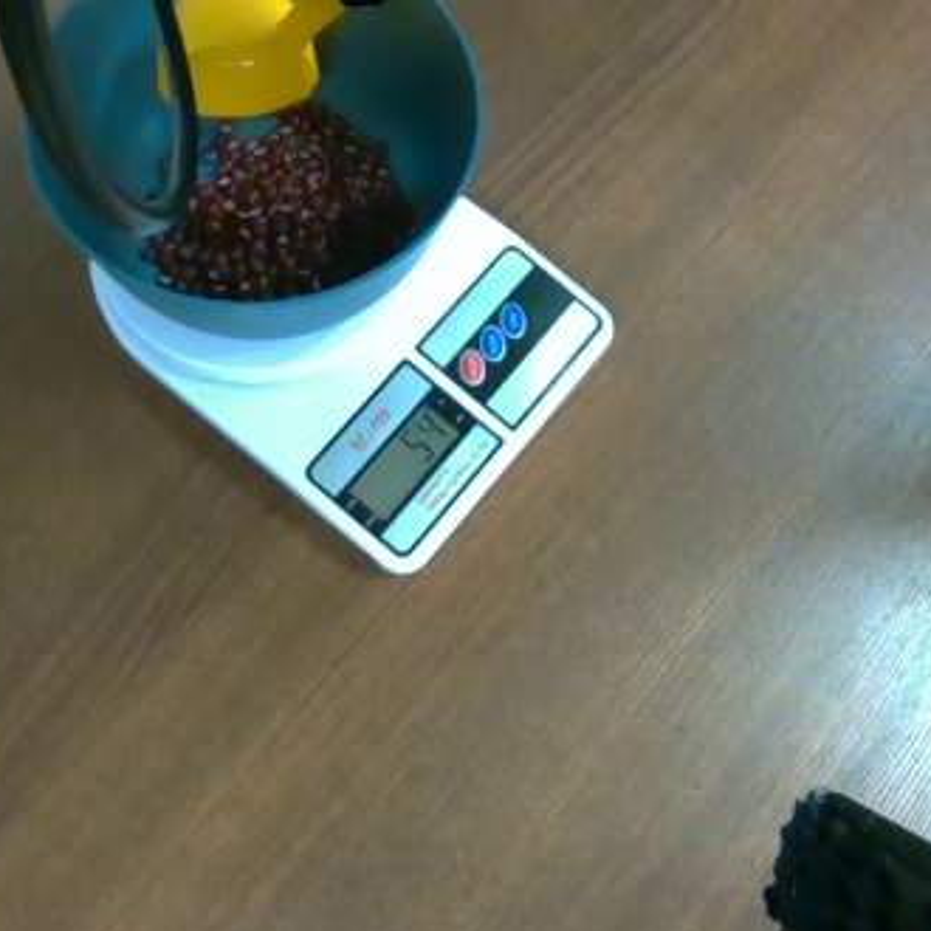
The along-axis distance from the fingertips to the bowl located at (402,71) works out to 34.9 cm.
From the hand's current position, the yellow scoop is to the left.
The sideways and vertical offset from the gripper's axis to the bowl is 1.4 cm to the right and 6.9 cm up.
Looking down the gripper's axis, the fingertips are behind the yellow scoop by 32.9 cm.
